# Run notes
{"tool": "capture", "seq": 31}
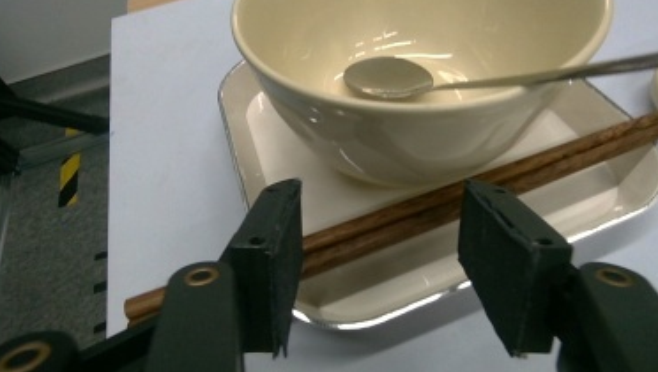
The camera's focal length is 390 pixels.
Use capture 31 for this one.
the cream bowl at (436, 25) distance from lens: 17.9 centimeters
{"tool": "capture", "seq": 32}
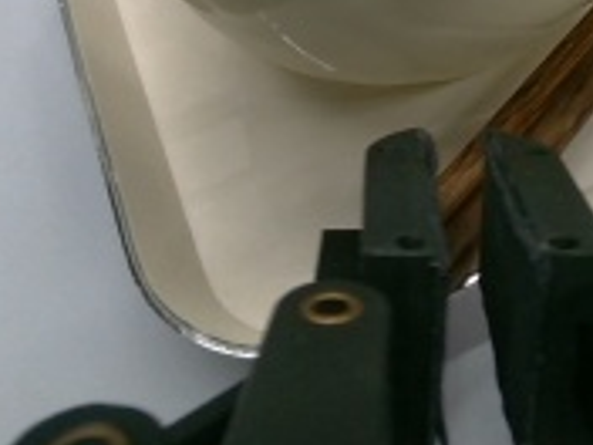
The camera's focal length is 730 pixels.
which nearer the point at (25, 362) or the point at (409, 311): The point at (409, 311)
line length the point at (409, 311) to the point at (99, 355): 8.4 centimeters
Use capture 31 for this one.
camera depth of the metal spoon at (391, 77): 17.3 centimeters
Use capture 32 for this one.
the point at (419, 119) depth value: 14.9 centimeters
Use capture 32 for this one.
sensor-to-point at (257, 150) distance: 15.5 centimeters
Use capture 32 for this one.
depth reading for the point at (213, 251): 14.6 centimeters
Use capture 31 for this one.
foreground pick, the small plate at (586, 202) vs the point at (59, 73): The small plate at (586, 202)
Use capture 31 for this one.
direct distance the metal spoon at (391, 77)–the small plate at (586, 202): 9.4 centimeters
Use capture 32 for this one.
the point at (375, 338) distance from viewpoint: 6.6 centimeters
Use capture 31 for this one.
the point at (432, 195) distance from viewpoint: 12.7 centimeters
